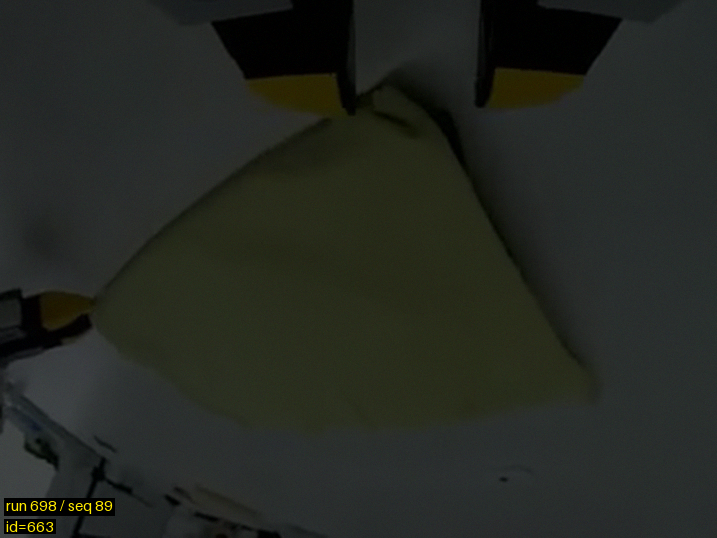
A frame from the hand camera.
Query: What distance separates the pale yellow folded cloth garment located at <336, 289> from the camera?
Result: About 212 millimetres.
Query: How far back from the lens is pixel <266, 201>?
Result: About 186 millimetres.
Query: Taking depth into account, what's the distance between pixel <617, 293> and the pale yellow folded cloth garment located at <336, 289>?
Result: About 137 millimetres.
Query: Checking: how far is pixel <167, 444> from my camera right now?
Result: About 665 millimetres.
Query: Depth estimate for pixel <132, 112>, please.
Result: About 175 millimetres.
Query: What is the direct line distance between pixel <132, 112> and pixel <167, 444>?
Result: About 674 millimetres.
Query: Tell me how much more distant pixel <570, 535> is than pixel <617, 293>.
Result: About 301 millimetres.
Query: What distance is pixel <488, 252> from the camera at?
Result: About 164 millimetres.
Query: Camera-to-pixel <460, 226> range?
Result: About 160 millimetres.
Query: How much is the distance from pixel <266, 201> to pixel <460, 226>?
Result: About 88 millimetres.
